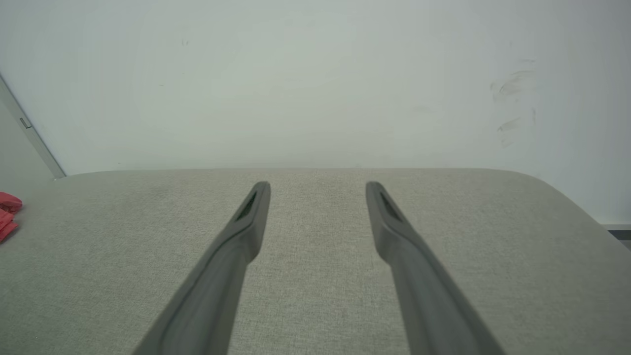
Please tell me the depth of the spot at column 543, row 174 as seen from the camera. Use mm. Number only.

604

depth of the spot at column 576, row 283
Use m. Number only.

0.233

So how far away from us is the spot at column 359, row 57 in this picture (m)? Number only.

0.532

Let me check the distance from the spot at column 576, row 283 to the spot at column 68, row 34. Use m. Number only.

1.083

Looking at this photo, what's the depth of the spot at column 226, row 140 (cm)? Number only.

67.0

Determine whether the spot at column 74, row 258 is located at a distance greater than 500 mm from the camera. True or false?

False.

